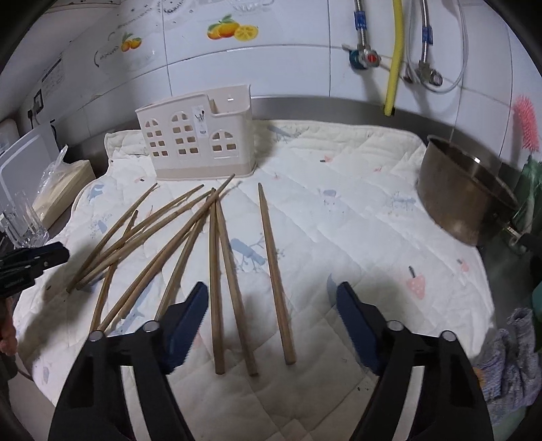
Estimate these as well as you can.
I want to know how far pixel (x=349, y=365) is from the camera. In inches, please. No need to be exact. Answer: 5 inches
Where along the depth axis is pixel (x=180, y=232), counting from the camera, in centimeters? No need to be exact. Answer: 23 centimeters
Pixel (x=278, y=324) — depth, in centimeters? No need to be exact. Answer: 15 centimeters
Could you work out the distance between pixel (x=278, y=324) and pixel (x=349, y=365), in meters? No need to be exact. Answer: 0.06 meters
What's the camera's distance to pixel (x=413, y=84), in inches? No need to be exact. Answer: 11 inches
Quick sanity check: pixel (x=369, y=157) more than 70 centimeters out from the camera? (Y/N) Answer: N
